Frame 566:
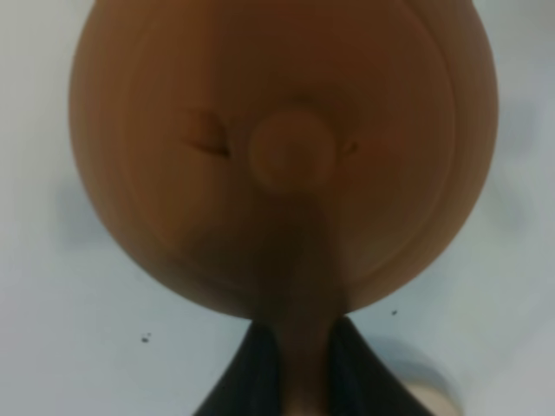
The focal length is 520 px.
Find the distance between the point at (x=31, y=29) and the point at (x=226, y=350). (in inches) 5.3
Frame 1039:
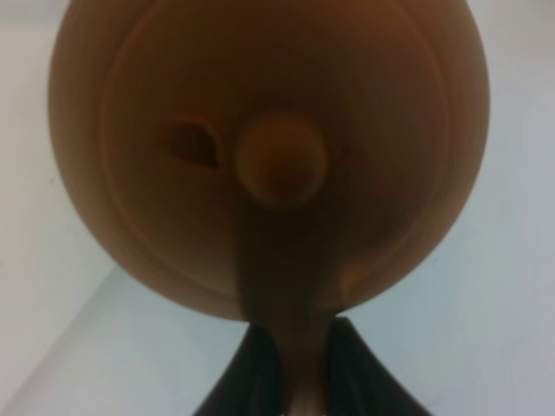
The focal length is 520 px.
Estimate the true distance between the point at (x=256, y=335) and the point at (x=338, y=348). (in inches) 0.7
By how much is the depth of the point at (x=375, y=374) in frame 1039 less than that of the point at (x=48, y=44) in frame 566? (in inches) 3.2
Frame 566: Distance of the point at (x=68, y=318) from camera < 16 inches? yes
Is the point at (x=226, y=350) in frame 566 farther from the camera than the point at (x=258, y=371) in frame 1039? yes
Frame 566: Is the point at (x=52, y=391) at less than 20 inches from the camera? yes
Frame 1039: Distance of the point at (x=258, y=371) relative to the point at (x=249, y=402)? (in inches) 0.4
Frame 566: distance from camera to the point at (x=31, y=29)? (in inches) 6.7
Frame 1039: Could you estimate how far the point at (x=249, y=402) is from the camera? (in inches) 3.3
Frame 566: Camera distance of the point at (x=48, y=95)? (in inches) 6.9
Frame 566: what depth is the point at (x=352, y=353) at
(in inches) 3.8
